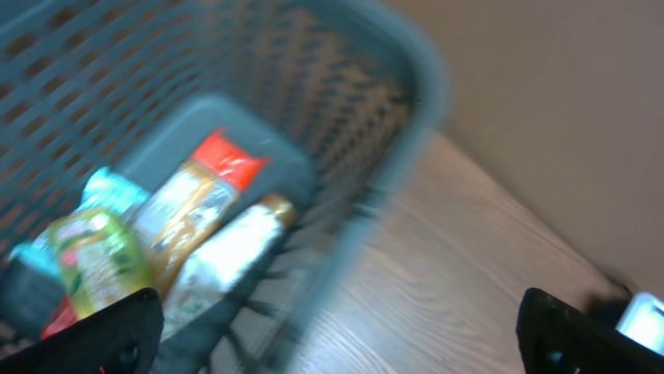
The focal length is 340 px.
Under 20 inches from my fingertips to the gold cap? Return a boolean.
True

